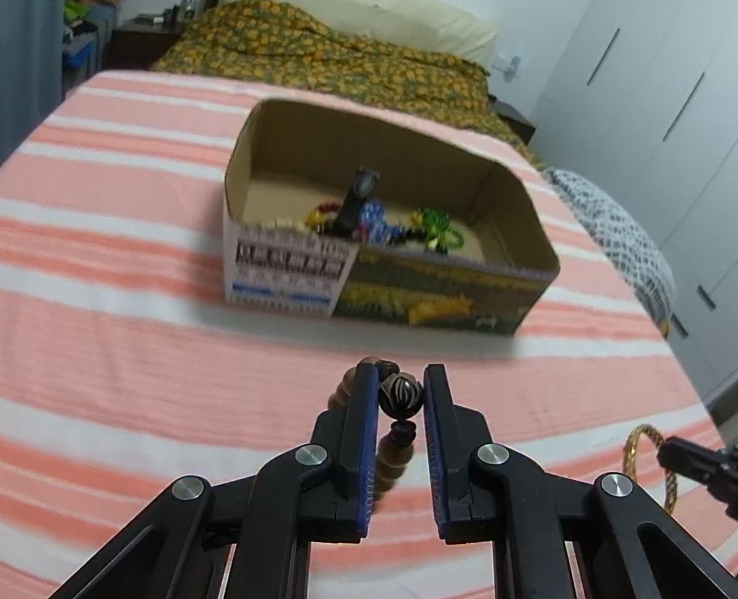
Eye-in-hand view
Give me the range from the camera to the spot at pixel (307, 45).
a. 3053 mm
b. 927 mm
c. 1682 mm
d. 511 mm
c. 1682 mm

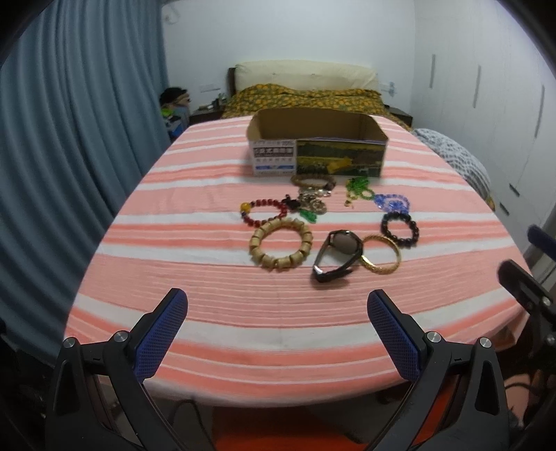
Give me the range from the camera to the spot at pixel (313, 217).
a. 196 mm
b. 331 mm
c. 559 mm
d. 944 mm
b. 331 mm

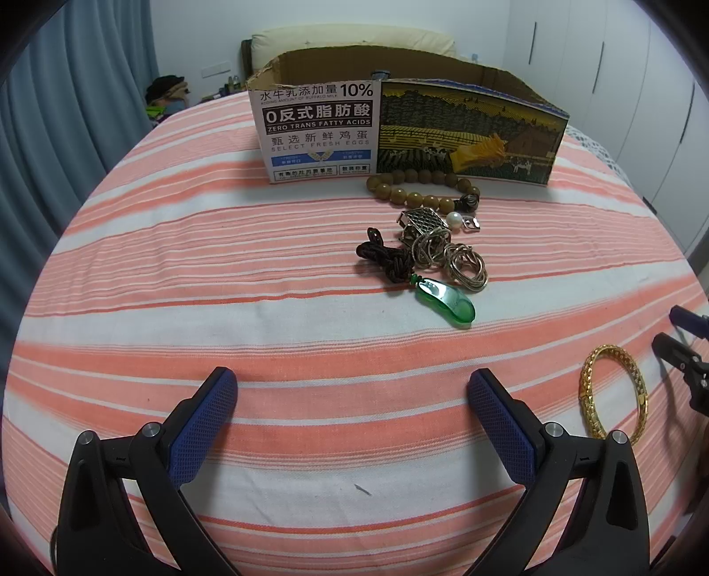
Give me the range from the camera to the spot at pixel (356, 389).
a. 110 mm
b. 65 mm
a. 110 mm

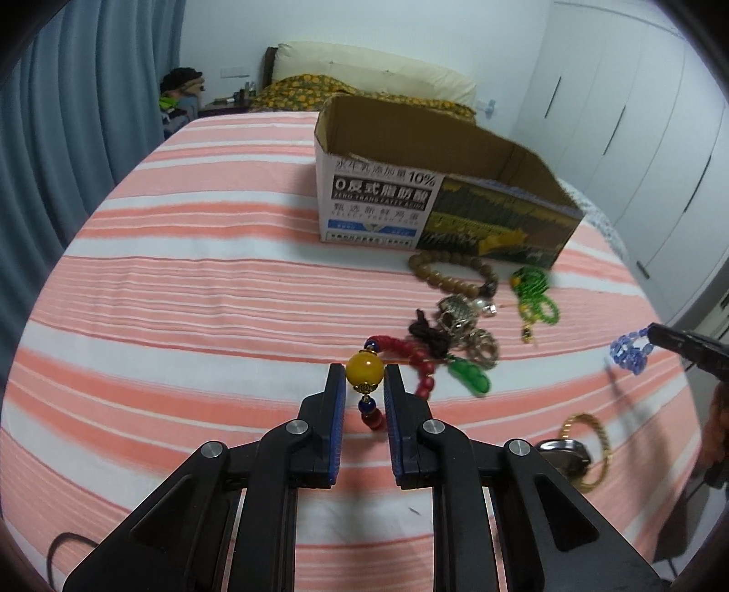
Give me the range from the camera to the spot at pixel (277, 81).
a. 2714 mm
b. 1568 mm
b. 1568 mm

